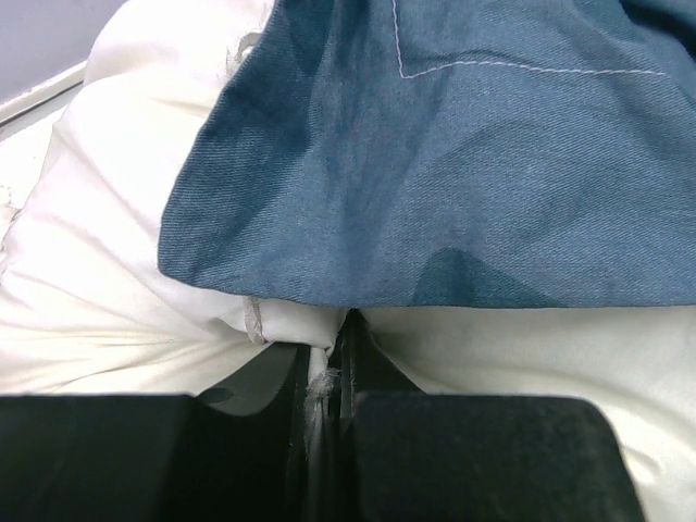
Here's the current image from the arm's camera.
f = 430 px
Estimate how far from the lens the white pillow fabric at x=310, y=338 is. (in millimeters) Answer: 107 millimeters.
So how far away from us is the pillowcase hem at x=435, y=196 in this picture? (in millimeters) Answer: 121 millimeters.
how far apart the pillowcase hem at x=435, y=196 and the white pillow fabric at x=310, y=338
(in millimeters) Answer: 53 millimeters.
What distance is the point at x=317, y=257 from the camera at? (in millimeters) Answer: 116 millimeters.
What's the straight distance from the point at x=297, y=104 over to the point at x=402, y=149? (in millimeters) Answer: 38 millimeters.
distance camera the point at x=297, y=104
(in millimeters) Answer: 141 millimeters.
Camera distance of the point at x=149, y=146? (in millimeters) Answer: 147 millimeters.
